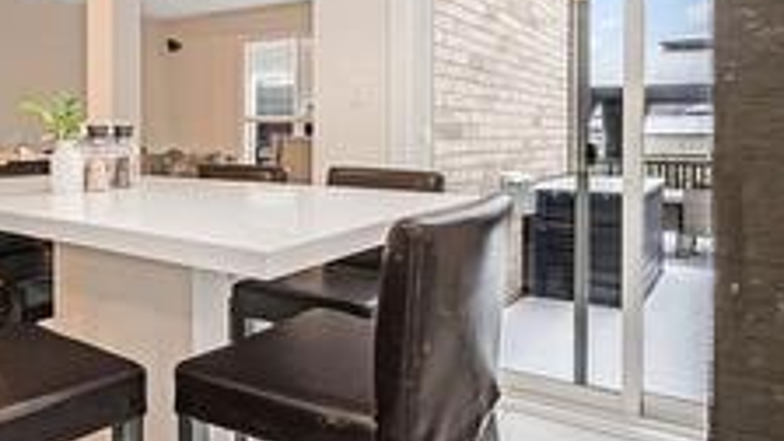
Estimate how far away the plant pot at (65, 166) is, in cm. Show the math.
Edges: (67, 138), (68, 194)
True size ≈ 15.1 cm
Apparent size = sqrt((68 - 67)^2 + (194 - 138)^2) = 56 px
Focal length ≈ 690 px
Distance = focal length * true size / apparent size = 690 * 15.1 / 56 = 186.1 cm
